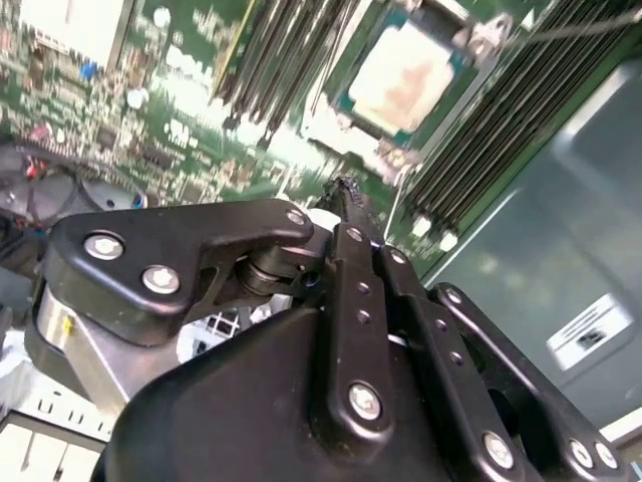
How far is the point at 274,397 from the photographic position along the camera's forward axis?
2.53 inches

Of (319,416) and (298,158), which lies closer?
(319,416)

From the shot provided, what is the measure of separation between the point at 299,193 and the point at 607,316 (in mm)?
168

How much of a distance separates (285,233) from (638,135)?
17.4 cm

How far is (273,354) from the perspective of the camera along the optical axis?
2.84 inches

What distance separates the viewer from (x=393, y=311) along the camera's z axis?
106 millimetres

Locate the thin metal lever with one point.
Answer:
[572, 28]

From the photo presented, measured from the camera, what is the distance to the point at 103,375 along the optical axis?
0.065m

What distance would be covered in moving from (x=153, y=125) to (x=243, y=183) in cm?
6.1

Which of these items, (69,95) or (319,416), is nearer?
(319,416)

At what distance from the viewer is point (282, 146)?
23.4cm

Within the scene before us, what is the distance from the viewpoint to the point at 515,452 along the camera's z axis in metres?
0.068

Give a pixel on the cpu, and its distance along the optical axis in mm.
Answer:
(403, 78), 203 mm

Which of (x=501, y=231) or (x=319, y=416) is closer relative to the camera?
(x=319, y=416)

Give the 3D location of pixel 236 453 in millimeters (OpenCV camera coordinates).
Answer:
(-11, 29, 53)

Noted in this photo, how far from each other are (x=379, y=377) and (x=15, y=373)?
24.3 centimetres

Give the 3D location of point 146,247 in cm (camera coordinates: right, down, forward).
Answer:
(-3.3, 0.2, 7.6)

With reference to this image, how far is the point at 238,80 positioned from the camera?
210 mm

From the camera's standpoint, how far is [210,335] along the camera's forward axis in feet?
0.708
